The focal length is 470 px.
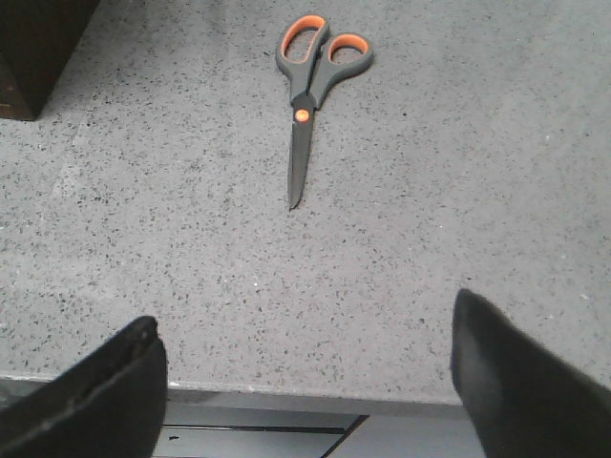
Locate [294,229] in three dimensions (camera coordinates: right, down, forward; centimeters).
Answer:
(-0.5, 0.7, 30.1)

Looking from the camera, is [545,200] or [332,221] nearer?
[332,221]

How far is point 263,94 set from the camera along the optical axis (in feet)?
1.204

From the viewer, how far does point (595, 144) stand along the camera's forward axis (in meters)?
0.373

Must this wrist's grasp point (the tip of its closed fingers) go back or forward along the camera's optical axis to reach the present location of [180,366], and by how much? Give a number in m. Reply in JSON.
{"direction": "forward", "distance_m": 0.131}

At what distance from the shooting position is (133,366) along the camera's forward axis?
0.311 feet

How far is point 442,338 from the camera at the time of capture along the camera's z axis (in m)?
0.271

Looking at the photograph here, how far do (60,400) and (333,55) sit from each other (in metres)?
0.373

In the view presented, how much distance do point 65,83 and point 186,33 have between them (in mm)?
106

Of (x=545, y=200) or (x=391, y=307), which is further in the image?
(x=545, y=200)

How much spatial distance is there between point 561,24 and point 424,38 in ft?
0.496

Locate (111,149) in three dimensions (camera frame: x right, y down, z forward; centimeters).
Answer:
(-13.0, -4.6, 32.0)

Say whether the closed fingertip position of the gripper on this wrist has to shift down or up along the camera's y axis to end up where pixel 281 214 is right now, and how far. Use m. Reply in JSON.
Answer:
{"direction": "up", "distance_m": 0.034}

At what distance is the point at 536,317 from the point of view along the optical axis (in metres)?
0.285

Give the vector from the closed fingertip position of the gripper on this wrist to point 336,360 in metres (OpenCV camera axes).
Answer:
(0.016, 0.046, 0.141)

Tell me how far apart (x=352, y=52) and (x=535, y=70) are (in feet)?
0.535

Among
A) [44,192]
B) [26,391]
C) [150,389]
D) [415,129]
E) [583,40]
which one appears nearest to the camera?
[150,389]

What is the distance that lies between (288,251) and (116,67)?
20.5cm

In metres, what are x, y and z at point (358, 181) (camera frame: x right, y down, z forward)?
(0.039, -0.025, 0.329)

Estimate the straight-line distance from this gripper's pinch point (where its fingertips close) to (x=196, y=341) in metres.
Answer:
0.156

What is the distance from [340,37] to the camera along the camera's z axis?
0.403 meters

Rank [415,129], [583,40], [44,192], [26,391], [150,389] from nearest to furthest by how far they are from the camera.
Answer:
[150,389] < [26,391] < [44,192] < [415,129] < [583,40]

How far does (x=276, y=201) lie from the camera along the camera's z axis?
31.1 cm

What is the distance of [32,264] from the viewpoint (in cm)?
27.0

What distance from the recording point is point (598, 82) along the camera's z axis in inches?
16.49

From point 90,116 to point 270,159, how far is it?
13.1 centimetres
